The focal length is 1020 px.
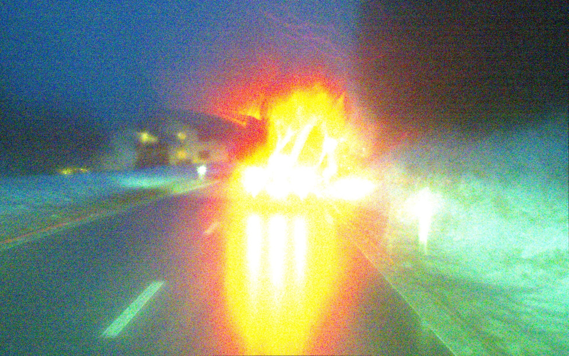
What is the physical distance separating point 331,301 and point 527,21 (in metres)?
14.6

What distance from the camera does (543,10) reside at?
2296 cm

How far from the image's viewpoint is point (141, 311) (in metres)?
10.1

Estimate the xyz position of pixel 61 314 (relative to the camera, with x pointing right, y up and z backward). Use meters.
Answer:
(-2.09, -1.31, -9.59)

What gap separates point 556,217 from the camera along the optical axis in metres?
14.4

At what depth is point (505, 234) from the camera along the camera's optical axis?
16.0 m

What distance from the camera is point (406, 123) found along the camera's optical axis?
5370cm

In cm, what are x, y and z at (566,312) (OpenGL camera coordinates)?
(274, -132, -979)

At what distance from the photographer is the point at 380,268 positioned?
1456cm

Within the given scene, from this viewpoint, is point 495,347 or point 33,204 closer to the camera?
point 495,347

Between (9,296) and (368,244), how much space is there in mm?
8657

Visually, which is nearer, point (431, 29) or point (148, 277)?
point (148, 277)

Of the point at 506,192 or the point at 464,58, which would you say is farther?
the point at 464,58

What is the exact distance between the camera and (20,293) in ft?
36.4

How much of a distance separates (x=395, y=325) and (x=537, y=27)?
600 inches

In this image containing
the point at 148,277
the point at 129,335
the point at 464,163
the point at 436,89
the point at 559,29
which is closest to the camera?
the point at 129,335

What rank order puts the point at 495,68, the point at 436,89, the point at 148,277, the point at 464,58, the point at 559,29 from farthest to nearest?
the point at 436,89
the point at 464,58
the point at 495,68
the point at 559,29
the point at 148,277

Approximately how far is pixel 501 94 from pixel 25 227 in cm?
1195

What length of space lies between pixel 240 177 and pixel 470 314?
66.7 ft

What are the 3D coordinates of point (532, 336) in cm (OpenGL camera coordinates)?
(203, -131, -825)

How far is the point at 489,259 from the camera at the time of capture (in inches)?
585

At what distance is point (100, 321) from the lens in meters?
9.43

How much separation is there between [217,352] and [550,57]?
53.6 ft
